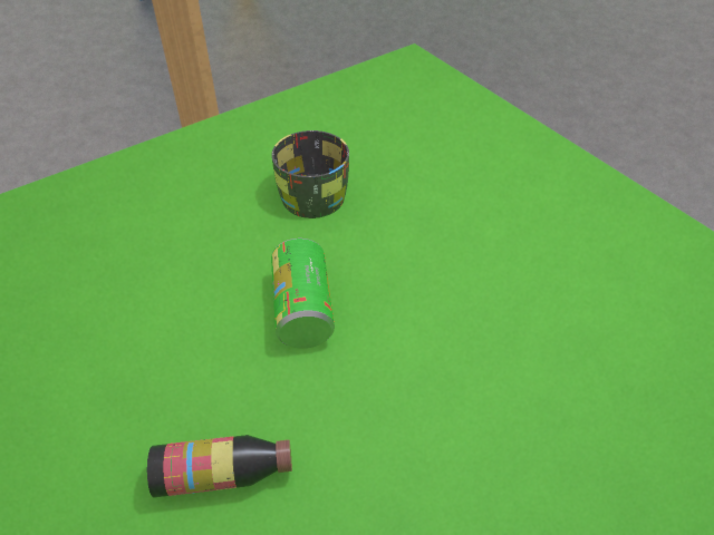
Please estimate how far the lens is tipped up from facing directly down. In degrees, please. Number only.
43
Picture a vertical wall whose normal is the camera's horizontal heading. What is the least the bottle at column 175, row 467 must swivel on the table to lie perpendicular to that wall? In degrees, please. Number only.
83
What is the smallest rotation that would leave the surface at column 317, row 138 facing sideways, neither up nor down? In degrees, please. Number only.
1
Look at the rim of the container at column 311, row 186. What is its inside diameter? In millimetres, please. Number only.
100
